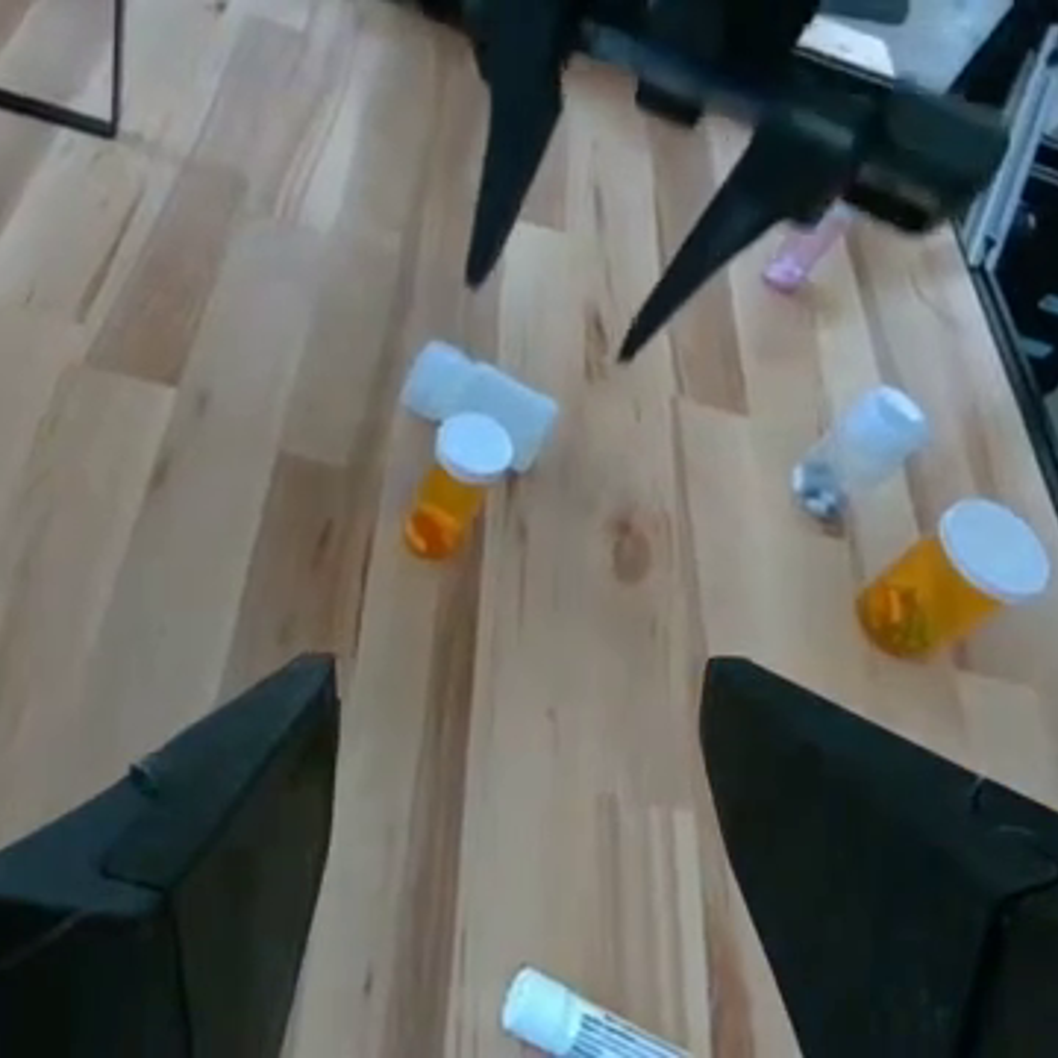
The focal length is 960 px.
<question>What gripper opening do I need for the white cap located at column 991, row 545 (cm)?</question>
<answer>4.6 centimeters.</answer>
